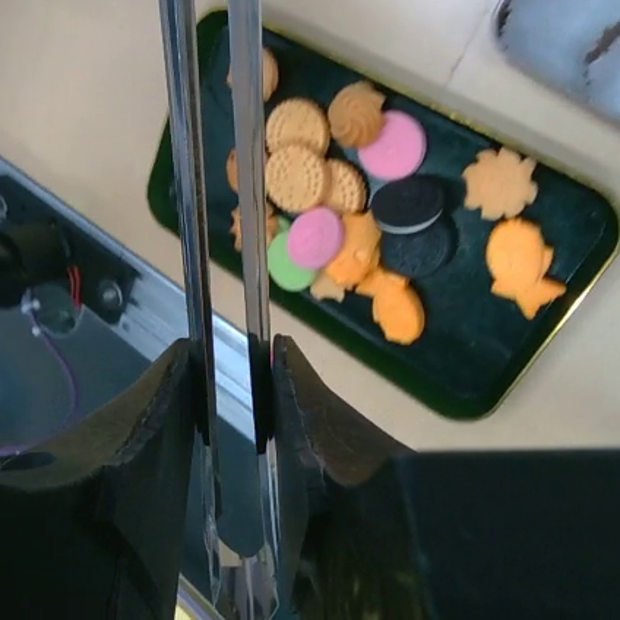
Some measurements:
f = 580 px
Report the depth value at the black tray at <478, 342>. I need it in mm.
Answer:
about 391 mm
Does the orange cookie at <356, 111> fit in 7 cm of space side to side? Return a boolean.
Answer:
true
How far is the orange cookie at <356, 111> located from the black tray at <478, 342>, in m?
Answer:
about 0.176 m
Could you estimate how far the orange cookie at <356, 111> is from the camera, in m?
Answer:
about 0.375 m
